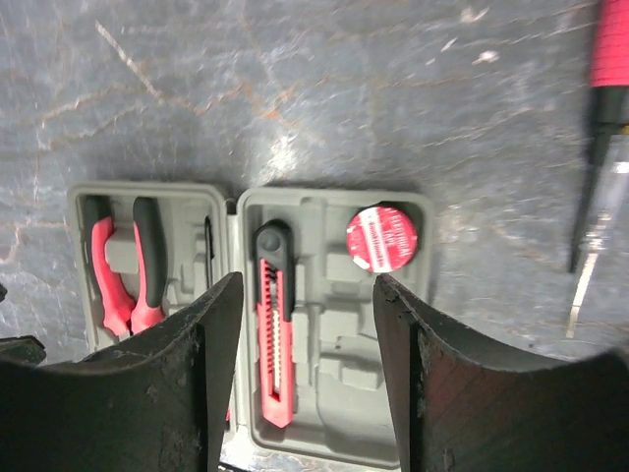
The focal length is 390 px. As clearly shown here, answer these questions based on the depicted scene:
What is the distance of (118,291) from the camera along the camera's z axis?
0.957 feet

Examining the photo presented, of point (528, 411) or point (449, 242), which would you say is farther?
point (449, 242)

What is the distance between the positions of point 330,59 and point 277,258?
129 mm

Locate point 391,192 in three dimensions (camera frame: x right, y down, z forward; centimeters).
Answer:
(4.7, -2.7, 23.1)

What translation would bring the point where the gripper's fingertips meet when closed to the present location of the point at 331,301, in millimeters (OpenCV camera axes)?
(15, 27, 120)

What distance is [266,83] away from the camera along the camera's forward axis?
0.815 feet

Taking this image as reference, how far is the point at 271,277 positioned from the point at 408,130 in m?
0.130

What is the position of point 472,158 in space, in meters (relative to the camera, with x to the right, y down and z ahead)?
(0.098, -0.048, 0.235)

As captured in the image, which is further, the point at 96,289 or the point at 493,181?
the point at 96,289

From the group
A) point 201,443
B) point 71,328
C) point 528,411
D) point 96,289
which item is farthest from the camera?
point 71,328

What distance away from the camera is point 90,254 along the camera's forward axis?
0.279 meters

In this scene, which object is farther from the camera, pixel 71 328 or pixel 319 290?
pixel 71 328

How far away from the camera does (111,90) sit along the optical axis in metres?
0.271

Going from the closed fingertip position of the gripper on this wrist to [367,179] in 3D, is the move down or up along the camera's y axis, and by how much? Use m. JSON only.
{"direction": "up", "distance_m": 0.055}

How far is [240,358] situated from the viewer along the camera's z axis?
0.910 feet

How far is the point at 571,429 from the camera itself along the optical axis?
0.044 m

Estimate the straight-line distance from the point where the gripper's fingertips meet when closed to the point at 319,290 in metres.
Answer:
0.121

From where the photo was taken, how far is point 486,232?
24.4cm

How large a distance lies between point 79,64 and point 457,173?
0.272 meters

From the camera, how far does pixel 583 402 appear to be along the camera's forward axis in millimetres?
41

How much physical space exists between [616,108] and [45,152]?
37.9 cm

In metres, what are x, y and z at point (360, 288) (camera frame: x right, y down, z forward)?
(0.032, 0.035, 0.263)

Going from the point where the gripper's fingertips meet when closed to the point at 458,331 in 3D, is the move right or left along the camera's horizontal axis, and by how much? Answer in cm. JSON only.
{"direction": "right", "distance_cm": 3.6}

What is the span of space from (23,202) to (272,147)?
218 mm

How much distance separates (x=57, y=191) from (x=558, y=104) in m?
0.355

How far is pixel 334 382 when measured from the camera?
0.284 m

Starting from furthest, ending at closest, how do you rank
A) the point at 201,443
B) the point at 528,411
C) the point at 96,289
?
1. the point at 96,289
2. the point at 201,443
3. the point at 528,411
